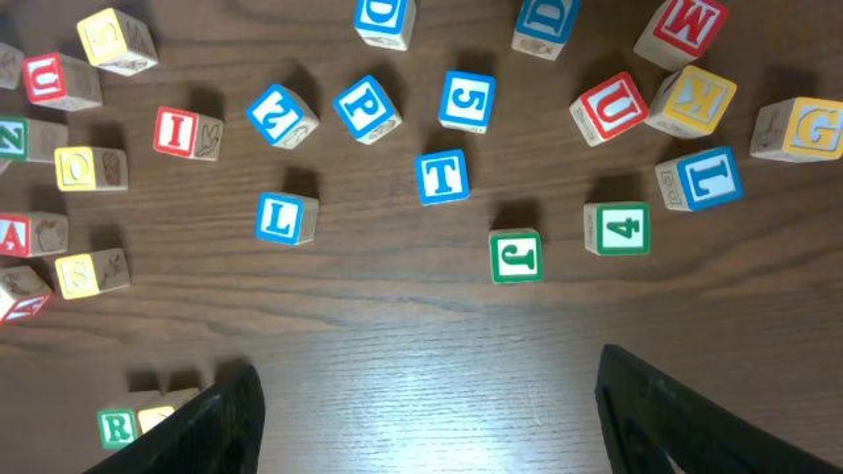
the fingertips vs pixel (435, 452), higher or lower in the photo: higher
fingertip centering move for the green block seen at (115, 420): left 223 mm; down 183 mm
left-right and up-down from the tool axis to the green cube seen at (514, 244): right 58 mm; down 42 mm
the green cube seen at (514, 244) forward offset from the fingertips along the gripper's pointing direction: 162 mm
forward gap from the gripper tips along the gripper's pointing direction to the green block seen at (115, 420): 153 mm
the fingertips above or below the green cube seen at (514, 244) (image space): below
